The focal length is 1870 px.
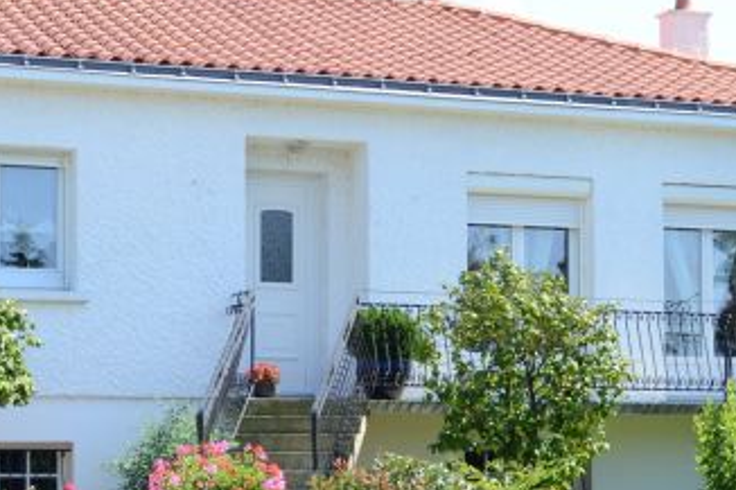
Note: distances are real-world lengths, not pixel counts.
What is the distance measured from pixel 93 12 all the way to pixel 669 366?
7248mm

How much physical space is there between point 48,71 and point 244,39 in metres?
2.91

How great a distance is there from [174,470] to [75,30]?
337 inches

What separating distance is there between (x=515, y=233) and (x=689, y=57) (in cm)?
449

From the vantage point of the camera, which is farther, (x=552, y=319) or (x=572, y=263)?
(x=572, y=263)

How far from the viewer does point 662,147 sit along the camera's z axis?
2043 centimetres

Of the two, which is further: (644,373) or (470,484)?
(644,373)

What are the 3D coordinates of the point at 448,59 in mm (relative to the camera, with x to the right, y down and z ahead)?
(874, -2021, 20534)

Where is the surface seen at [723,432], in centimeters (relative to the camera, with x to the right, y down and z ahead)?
(278, 147, 1466)

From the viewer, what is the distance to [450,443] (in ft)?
51.8

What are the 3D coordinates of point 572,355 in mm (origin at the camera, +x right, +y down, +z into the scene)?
(1692, 918, 15503)

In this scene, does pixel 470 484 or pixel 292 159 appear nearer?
pixel 470 484

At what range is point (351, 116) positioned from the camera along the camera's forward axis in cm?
1908

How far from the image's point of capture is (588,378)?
1547cm

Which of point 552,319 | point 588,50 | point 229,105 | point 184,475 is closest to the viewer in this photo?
point 184,475

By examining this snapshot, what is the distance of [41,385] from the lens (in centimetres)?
1742

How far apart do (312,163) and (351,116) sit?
0.80m

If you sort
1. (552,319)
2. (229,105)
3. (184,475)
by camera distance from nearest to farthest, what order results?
1. (184,475)
2. (552,319)
3. (229,105)

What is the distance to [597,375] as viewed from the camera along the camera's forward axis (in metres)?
15.5

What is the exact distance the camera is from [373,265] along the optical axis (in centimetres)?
1905

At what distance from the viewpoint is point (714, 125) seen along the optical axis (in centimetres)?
2034

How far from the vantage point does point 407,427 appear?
62.1 ft

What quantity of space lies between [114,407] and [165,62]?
3385 mm
